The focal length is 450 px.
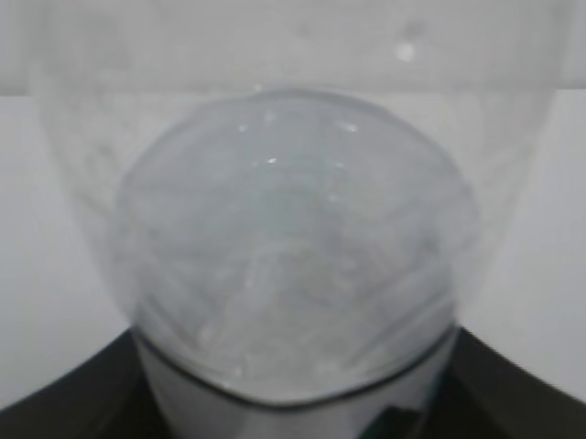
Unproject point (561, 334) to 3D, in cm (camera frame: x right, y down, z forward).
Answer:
(12.1, 6.0, 20.6)

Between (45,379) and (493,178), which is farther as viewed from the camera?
(493,178)

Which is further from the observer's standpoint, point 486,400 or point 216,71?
point 216,71

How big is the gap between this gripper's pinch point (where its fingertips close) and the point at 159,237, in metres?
0.156

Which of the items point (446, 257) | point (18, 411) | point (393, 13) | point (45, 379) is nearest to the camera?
point (18, 411)

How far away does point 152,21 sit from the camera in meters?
0.356

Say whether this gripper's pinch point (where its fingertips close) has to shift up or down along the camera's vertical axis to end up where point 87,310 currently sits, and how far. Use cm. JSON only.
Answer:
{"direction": "down", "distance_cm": 2.9}

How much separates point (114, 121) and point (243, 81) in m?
0.109

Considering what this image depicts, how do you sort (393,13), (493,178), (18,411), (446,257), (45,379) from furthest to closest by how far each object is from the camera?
(393,13)
(493,178)
(446,257)
(45,379)
(18,411)

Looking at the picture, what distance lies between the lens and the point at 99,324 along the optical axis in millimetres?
223

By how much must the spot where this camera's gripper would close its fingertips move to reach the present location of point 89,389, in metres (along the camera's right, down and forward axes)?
(-0.031, 0.004, -0.050)

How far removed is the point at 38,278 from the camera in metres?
0.247

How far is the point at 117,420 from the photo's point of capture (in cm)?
6.5

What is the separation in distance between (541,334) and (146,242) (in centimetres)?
20.5

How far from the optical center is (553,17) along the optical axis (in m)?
0.347

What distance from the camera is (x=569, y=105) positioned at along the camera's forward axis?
1.156 ft

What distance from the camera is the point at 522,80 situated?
376 mm

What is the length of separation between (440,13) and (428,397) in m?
0.328

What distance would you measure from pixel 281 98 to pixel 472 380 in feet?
1.079

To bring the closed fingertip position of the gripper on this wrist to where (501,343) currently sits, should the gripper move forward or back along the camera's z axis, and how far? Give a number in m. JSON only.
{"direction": "forward", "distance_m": 0.083}

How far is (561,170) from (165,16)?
1.008 ft

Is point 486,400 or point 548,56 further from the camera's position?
point 548,56

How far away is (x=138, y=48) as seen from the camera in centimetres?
37.1

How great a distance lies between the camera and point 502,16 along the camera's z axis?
0.347 metres

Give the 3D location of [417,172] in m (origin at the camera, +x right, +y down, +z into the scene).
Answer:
(0.082, -0.020, 0.302)

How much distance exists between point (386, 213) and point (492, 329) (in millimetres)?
89

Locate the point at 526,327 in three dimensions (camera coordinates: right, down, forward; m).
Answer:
(0.107, 0.058, 0.209)
